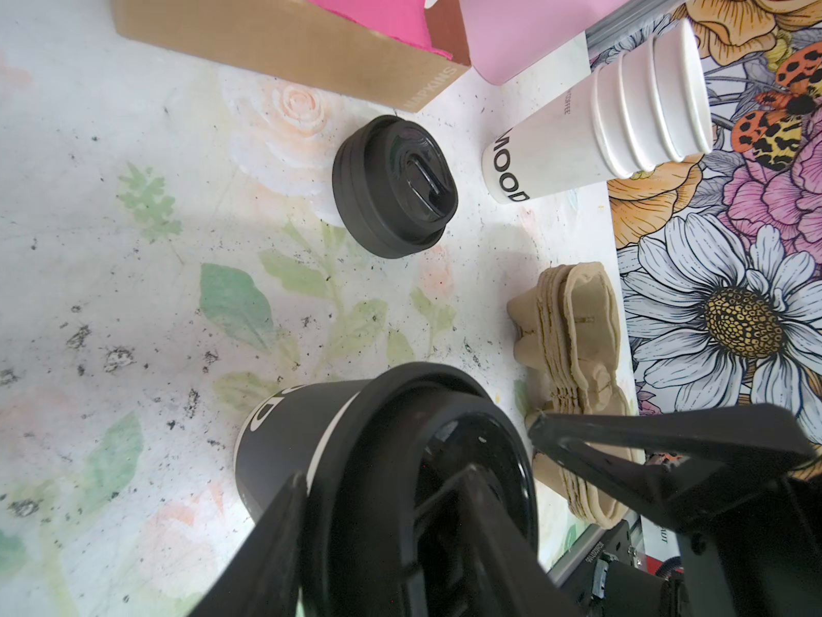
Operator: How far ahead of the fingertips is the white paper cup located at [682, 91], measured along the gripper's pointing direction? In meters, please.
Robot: Approx. 0.20 meters.
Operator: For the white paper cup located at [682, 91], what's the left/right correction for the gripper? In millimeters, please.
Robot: I'd say 194 millimeters to the right.
